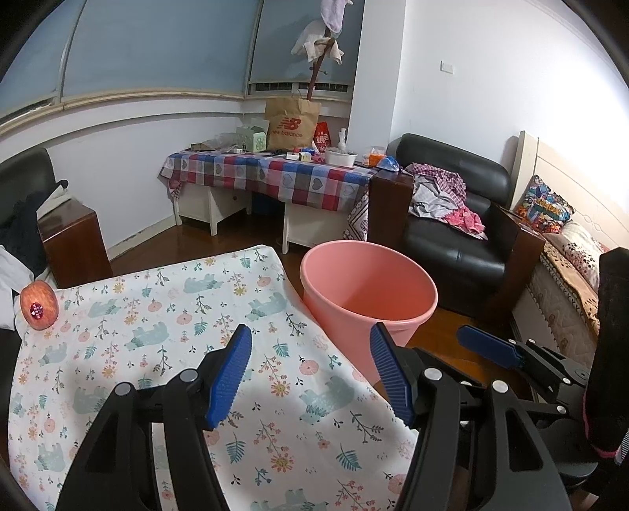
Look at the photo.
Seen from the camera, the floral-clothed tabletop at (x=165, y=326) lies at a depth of 0.279 m.
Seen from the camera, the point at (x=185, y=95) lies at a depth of 1.119 m.
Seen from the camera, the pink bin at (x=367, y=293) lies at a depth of 0.502 m.
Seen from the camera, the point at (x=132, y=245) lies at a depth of 1.250 m.
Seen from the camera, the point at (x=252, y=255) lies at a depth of 0.426 m.
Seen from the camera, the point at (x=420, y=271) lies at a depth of 0.404 m.
